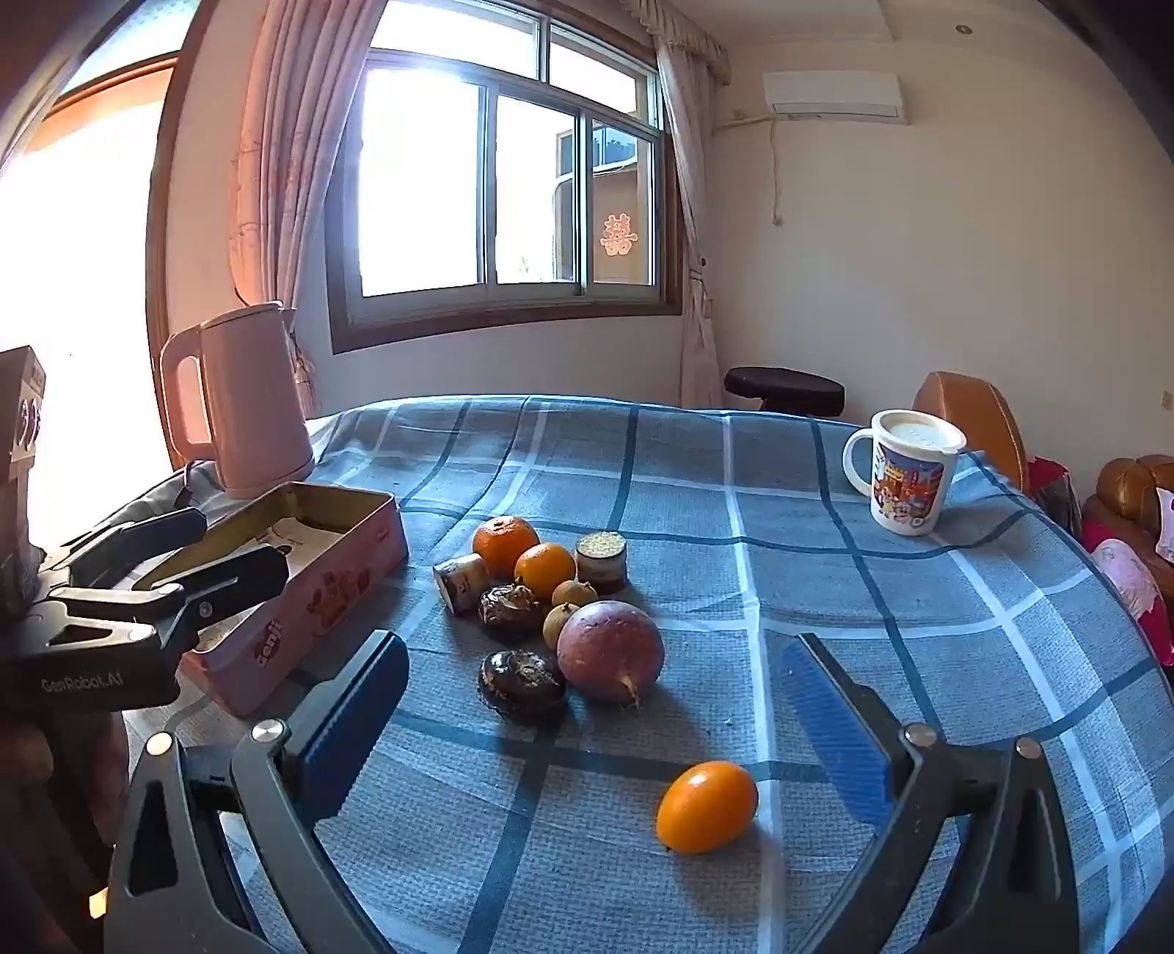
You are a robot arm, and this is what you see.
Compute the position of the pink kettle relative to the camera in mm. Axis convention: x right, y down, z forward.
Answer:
[-403, -73, 433]
